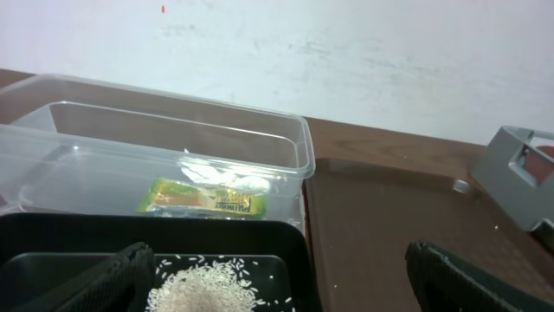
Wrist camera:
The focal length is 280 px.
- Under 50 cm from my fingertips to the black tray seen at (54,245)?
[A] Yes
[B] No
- [A] Yes
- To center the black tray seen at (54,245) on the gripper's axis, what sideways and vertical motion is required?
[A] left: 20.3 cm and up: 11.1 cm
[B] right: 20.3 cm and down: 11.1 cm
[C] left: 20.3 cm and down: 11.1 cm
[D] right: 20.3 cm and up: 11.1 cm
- [C] left: 20.3 cm and down: 11.1 cm
